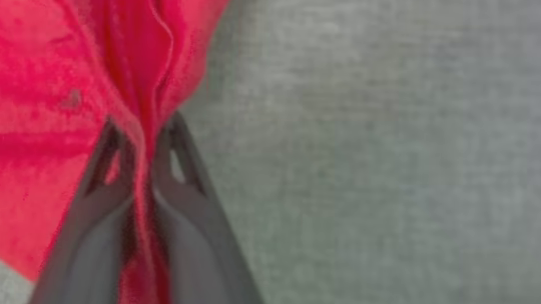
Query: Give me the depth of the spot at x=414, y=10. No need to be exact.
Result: 0.13 m
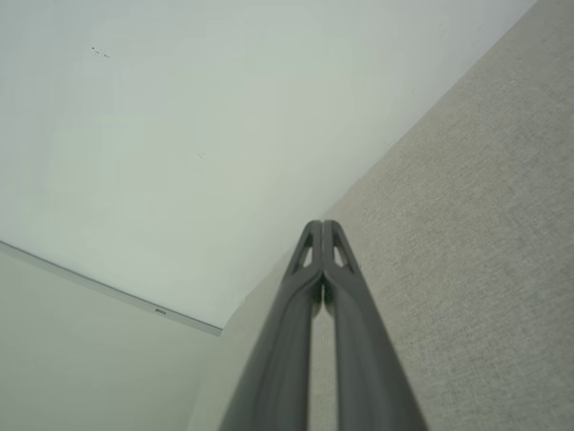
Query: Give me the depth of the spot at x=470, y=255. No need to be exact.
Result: 0.20 m
